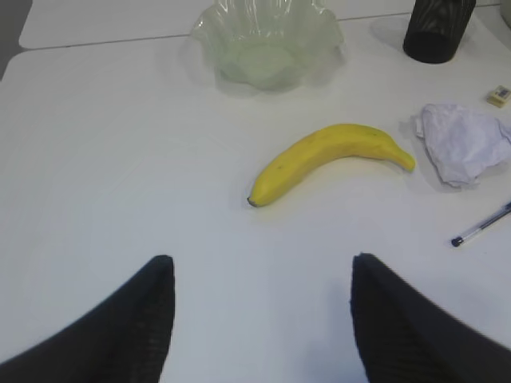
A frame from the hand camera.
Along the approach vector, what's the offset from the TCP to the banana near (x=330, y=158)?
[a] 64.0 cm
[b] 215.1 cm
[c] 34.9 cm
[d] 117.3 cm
c
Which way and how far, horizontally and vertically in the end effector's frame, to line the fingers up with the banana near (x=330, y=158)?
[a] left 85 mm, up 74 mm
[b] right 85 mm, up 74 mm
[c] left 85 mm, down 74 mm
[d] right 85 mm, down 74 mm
d
